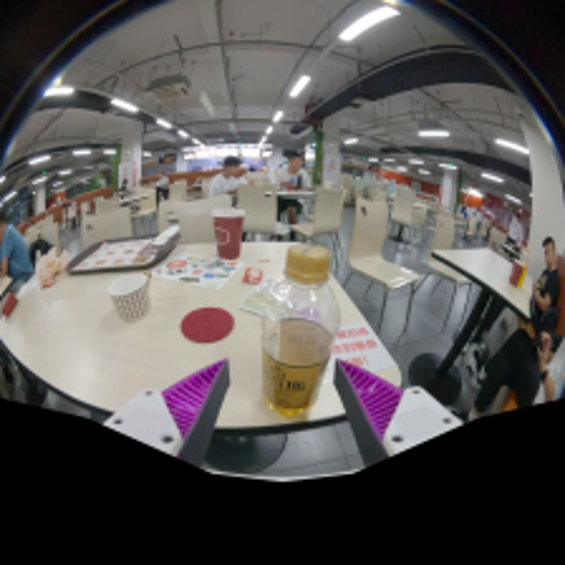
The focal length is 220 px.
- the bottle at (301, 314) width (real) (inches): 2
- distance from camera to the bottle at (301, 314) (inches): 6
